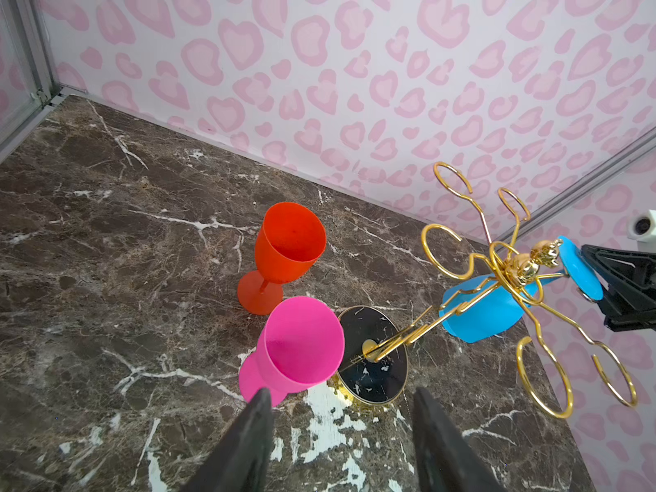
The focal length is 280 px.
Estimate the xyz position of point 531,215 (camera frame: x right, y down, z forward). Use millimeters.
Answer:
(639, -90, 834)

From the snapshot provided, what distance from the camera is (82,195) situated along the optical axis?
0.423 m

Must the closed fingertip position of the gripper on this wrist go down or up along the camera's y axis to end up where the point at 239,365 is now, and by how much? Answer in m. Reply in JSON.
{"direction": "down", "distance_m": 0.105}

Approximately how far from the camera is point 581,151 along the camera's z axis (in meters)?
0.670

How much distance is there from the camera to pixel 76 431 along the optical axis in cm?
29.6

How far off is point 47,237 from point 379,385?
0.505 metres

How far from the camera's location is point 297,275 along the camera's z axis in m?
0.353

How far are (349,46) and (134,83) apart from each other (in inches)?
15.83

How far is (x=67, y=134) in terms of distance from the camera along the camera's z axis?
0.463 metres

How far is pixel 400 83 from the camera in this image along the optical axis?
0.543 metres

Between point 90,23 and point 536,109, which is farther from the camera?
point 536,109

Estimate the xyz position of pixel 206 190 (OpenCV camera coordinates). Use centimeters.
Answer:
(-22.4, -9.7, 52.4)

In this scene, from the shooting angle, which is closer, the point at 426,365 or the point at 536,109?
the point at 426,365

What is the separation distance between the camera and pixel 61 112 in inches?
18.80

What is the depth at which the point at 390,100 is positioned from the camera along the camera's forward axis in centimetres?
56.8

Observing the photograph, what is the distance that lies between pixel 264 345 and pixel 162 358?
0.187 m

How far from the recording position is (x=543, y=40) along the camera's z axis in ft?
1.612

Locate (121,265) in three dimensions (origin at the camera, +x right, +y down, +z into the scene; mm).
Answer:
(-285, 26, 396)

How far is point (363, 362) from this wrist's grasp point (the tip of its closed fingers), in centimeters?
38.6

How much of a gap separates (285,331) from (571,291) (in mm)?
823

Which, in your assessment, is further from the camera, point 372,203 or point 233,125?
point 372,203

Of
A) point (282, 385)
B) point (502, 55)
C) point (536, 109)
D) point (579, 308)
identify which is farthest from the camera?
point (579, 308)

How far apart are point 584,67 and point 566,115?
0.096m

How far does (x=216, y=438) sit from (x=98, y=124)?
1.696 feet

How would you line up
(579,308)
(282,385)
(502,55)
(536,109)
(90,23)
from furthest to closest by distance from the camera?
(579,308) > (536,109) > (502,55) > (90,23) > (282,385)

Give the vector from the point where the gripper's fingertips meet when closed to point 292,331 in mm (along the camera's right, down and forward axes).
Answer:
(-46, 48, 248)

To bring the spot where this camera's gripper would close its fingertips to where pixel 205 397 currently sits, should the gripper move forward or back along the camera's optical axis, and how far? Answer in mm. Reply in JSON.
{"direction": "forward", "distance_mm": 263}
